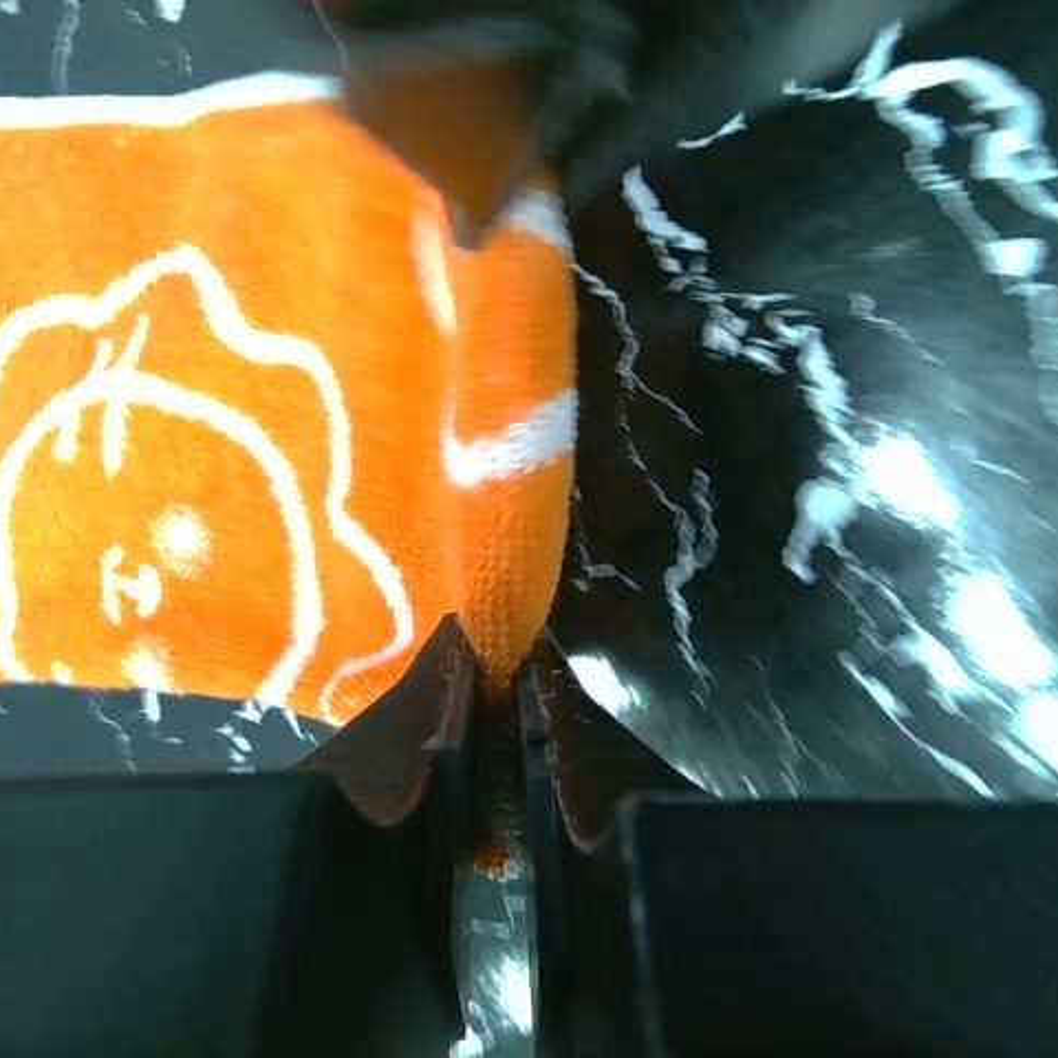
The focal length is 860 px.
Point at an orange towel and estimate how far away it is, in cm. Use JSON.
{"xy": [217, 430], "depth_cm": 19.5}
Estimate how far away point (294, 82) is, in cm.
19.2
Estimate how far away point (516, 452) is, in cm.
12.9
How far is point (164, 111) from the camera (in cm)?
20.0
